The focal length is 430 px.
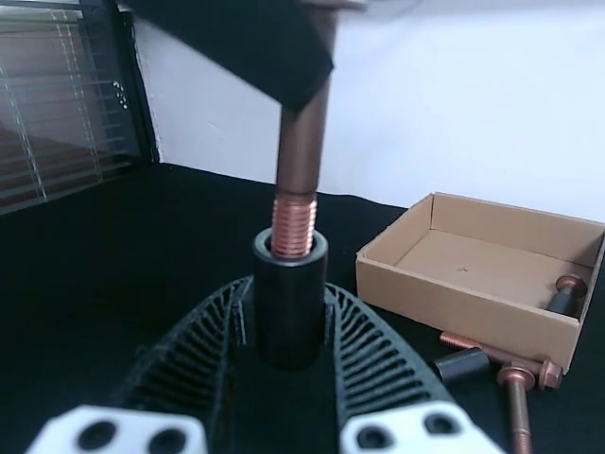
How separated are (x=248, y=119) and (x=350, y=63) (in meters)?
0.185

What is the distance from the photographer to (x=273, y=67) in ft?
0.275

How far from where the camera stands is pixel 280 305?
10.2cm

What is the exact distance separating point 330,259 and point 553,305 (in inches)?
7.49

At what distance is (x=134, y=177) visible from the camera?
681 millimetres

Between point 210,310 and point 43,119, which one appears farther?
point 43,119

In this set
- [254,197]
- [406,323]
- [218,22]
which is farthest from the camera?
[254,197]

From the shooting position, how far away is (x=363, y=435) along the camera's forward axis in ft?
0.228

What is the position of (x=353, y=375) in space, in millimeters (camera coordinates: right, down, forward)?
(8, 31, 88)

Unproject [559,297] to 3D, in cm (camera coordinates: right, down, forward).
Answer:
(17.5, 5.0, 30.5)

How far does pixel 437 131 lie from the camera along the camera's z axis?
1.494 ft

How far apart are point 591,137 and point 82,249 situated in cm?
51.2

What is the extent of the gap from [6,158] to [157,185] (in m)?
0.194

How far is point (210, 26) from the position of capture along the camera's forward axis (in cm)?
8.0

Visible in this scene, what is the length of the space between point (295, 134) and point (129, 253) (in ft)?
1.327

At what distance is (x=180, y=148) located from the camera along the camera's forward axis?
71.9cm

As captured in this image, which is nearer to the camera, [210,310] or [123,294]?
[210,310]

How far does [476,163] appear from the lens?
444mm

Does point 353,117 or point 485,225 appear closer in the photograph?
point 485,225

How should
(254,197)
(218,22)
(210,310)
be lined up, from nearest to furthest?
(218,22), (210,310), (254,197)

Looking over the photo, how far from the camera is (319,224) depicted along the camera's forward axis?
48.2cm

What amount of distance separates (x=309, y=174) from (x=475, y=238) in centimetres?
36.2

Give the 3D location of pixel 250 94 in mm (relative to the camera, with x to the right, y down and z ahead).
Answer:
(-86, -182, 584)
